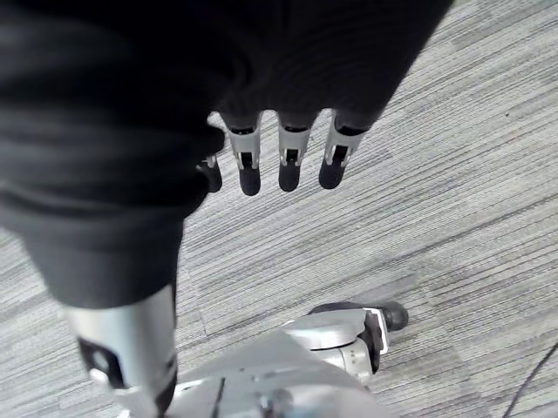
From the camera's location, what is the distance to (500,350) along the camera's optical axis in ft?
1.48

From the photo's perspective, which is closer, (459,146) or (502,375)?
(502,375)

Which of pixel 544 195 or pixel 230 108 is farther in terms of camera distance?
pixel 544 195

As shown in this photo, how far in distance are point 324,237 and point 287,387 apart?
0.45 meters

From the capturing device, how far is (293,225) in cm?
59.3

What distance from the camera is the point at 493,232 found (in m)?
0.48

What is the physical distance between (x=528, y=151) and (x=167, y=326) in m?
0.68

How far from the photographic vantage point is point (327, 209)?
577mm

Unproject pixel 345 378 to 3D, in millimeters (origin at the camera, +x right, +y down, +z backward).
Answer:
(42, 90, -149)

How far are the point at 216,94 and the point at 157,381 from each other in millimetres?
83

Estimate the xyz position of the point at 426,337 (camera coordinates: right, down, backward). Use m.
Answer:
(0.283, 0.217, -0.482)

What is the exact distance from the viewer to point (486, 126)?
519 mm

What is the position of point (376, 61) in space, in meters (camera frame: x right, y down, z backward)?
(0.028, -0.042, -0.071)

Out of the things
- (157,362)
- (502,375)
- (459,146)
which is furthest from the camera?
(459,146)

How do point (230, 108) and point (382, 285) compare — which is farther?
point (382, 285)

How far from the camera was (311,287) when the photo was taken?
1.812ft

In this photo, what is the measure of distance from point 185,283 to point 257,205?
0.851 ft

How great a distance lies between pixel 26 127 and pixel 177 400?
129 millimetres

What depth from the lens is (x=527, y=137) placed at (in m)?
0.49

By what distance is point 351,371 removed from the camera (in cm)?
29.6

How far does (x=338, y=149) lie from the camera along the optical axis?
146 mm

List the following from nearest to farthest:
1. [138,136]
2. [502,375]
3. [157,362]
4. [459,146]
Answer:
[138,136] < [157,362] < [502,375] < [459,146]

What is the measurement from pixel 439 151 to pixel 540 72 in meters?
0.25
